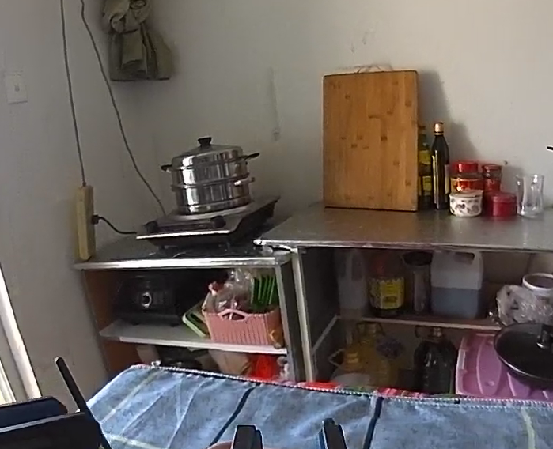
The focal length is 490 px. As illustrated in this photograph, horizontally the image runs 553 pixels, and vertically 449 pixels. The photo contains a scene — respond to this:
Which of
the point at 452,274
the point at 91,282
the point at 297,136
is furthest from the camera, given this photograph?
the point at 297,136

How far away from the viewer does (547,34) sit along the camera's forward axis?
4.087ft

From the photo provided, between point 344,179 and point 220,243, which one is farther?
point 344,179

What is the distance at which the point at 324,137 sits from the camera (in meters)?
1.557

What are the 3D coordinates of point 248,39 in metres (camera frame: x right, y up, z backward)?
(-0.096, 0.654, -1.618)

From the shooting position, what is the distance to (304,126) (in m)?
1.618

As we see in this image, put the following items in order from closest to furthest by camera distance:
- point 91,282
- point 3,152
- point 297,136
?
point 3,152, point 91,282, point 297,136

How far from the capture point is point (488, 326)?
1.327m

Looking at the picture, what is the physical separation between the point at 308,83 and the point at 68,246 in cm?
93.3

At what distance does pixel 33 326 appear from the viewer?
4.338ft

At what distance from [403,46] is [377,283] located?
760mm

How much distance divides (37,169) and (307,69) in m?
0.907

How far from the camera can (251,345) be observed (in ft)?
4.343

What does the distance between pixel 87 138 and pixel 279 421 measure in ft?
4.285

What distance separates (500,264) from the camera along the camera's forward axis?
4.654 ft

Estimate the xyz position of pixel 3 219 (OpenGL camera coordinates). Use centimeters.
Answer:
(-77.9, 4.6, -124.7)

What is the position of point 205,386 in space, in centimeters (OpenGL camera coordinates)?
(-9.1, -20.4, -58.9)

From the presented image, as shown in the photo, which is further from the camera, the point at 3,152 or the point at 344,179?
the point at 344,179

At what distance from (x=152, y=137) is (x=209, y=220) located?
2.112 ft

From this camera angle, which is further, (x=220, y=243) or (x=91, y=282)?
(x=91, y=282)

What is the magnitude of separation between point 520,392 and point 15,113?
159.9 cm

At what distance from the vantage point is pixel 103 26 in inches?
61.95

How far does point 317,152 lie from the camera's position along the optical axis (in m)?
1.621
